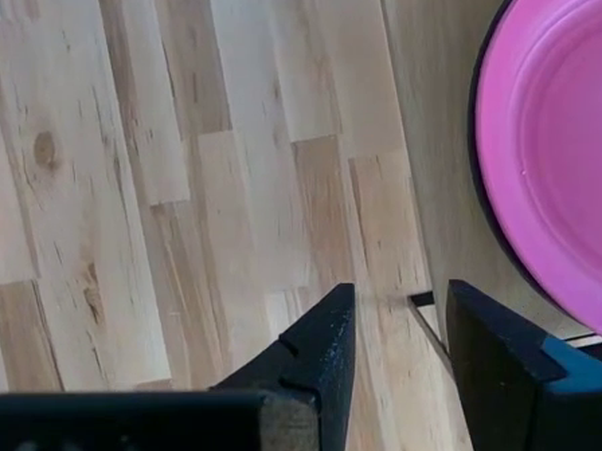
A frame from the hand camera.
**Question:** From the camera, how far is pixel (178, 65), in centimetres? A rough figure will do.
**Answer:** 37 centimetres.

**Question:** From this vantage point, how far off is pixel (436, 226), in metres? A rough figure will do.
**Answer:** 0.21 metres.

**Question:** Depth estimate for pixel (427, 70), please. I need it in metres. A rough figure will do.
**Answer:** 0.21 metres.

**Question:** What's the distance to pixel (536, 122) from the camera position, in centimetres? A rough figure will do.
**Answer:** 19 centimetres.

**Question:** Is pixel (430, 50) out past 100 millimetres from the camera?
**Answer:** Yes.

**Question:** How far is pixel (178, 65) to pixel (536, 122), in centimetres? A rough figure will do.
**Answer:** 29 centimetres.

